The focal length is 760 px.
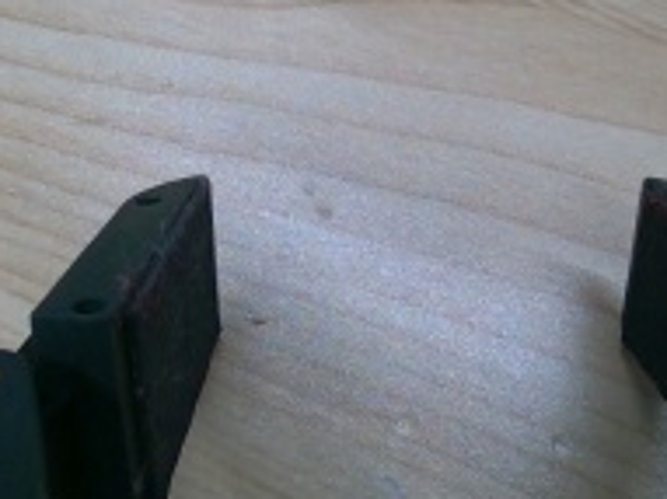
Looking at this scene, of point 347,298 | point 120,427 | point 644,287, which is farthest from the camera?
point 347,298

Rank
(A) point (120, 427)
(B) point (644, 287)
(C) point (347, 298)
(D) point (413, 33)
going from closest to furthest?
(A) point (120, 427), (B) point (644, 287), (C) point (347, 298), (D) point (413, 33)

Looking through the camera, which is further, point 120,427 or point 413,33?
point 413,33

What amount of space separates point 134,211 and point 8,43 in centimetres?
6.8

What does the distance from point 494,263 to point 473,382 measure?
0.061ft

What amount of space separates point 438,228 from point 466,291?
0.011 m

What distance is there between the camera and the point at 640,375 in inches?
4.14

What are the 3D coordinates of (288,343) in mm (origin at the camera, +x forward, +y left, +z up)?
(109, 6, -13)

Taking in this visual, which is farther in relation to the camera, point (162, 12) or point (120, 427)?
point (162, 12)

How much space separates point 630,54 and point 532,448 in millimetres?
72

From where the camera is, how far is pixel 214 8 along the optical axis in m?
0.137

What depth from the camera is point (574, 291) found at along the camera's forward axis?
111 millimetres

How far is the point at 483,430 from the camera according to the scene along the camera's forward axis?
0.102 m

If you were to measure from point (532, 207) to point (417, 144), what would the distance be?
2.1 cm

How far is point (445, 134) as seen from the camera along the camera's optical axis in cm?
12.4

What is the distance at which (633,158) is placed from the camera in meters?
0.121

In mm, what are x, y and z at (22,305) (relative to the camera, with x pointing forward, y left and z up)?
(112, 45, -8)

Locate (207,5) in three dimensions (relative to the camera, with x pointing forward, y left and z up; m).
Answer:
(0.137, 0.023, 0.045)

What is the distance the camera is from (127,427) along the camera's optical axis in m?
0.068

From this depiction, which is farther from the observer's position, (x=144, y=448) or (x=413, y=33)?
(x=413, y=33)

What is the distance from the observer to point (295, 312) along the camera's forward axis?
0.111 metres

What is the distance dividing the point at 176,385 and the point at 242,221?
0.043 meters

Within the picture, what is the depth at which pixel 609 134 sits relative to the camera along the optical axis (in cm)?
12.3
